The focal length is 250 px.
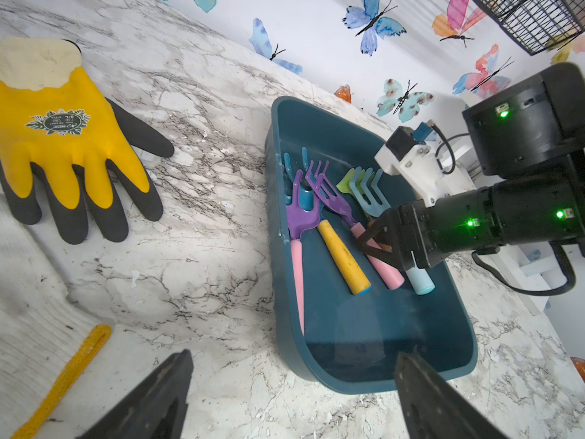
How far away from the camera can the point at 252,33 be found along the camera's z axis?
0.524 m

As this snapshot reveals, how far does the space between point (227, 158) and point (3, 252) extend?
227 millimetres

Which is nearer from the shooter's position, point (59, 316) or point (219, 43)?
point (59, 316)

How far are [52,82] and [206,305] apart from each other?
0.871 ft

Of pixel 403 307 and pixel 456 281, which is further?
pixel 456 281

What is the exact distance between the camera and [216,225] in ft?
0.923

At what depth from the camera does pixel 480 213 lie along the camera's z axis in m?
0.206

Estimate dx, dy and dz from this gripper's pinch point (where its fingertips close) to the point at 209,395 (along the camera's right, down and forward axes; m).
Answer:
(-0.069, 0.084, 0.105)

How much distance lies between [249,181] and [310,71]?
1.306 feet

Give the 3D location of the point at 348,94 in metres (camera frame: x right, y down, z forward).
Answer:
(0.148, -0.305, 0.647)

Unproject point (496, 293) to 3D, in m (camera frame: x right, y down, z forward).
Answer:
(0.412, 0.140, 0.494)

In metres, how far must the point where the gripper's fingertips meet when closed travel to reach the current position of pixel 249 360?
0.156

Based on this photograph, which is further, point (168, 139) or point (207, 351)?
point (168, 139)

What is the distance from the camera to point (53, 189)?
20.3 centimetres

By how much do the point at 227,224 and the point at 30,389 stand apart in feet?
0.617

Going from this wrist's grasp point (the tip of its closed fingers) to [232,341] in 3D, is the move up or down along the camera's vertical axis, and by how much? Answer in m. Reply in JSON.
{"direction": "down", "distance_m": 0.055}

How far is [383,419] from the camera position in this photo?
0.846 feet

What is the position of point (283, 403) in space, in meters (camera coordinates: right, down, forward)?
(-0.008, 0.158, 0.222)

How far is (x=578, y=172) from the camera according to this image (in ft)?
0.552

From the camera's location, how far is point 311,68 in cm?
59.2

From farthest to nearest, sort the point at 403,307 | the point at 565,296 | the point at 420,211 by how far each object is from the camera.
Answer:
the point at 565,296
the point at 403,307
the point at 420,211

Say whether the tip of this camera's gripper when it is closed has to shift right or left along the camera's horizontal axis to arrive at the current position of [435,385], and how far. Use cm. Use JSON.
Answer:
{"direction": "right", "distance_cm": 4.1}

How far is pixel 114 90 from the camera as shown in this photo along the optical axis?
0.309 metres

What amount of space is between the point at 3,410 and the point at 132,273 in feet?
0.332

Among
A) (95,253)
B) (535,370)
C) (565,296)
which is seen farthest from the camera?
(565,296)

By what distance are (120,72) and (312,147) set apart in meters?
0.288

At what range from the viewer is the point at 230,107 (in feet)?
1.310
